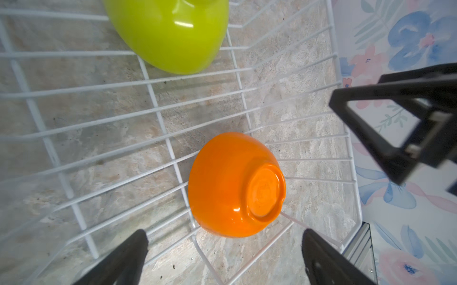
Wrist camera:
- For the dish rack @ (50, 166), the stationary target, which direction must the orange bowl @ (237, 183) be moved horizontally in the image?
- Left
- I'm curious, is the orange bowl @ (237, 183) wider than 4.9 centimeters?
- Yes
